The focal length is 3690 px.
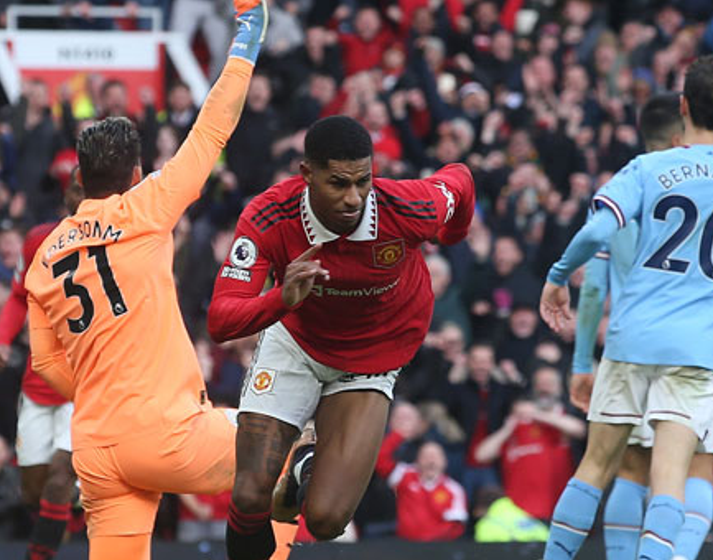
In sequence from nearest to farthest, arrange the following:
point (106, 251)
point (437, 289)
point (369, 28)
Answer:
point (106, 251) < point (437, 289) < point (369, 28)

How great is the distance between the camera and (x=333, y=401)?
55.2 ft

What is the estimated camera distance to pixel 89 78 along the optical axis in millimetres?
37374

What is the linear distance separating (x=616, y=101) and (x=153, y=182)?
23892 mm

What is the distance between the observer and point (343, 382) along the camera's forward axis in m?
16.8

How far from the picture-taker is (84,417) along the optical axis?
1609 cm

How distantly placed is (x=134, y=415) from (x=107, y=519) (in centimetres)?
47

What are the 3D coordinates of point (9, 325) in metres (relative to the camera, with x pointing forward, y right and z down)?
(22.72, -2.14, 0.28)

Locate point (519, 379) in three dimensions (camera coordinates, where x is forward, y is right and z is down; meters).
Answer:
(32.75, 1.45, 0.88)

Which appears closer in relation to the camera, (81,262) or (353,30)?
(81,262)

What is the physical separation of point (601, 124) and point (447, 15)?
8.26 feet

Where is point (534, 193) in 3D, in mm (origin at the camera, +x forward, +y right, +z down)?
(36719, 1771, -861)

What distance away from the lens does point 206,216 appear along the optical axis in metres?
35.5

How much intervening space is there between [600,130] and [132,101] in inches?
203

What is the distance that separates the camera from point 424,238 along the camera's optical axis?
16.4 meters

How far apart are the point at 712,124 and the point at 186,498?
12822 millimetres

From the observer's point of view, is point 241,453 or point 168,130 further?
point 168,130

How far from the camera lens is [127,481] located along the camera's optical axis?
15.9m

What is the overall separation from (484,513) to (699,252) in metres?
12.9

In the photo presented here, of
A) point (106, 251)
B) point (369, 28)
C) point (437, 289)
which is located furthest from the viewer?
point (369, 28)

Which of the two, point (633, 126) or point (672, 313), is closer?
point (672, 313)

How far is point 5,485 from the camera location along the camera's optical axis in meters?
29.5

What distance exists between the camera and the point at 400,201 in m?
16.2
